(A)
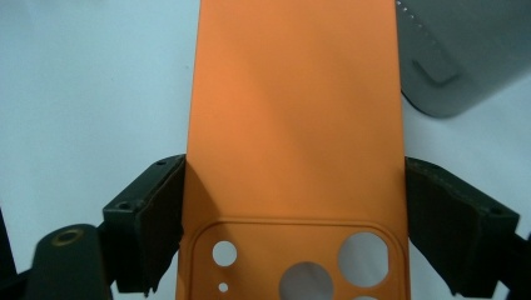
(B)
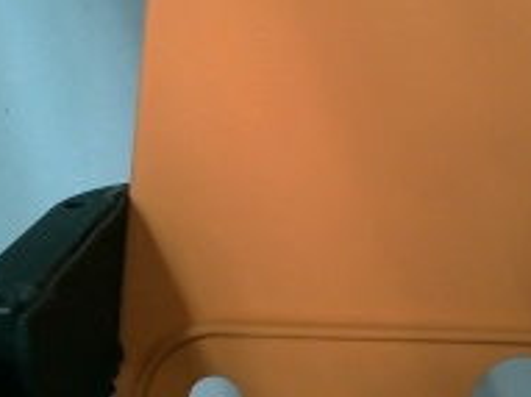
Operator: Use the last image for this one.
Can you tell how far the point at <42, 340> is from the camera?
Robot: around 6.4 centimeters
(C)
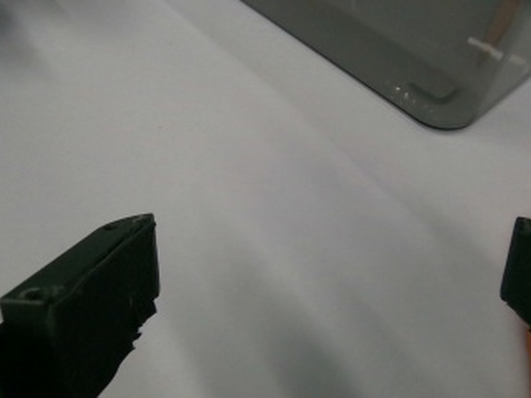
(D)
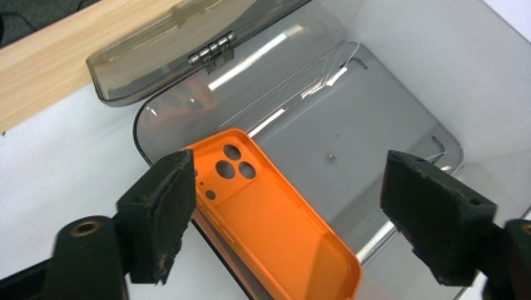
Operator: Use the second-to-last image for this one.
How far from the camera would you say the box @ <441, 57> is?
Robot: around 20.5 centimeters
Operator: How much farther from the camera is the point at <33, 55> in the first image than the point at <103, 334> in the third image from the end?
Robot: 10.8 centimeters
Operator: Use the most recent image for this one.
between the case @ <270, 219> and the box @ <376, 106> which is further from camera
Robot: the box
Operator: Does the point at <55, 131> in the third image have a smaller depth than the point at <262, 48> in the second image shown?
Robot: no
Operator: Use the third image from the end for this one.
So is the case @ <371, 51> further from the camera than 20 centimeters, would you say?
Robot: no
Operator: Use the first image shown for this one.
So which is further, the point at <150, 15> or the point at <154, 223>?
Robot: the point at <150, 15>
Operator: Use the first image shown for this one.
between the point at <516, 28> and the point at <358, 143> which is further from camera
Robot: the point at <516, 28>
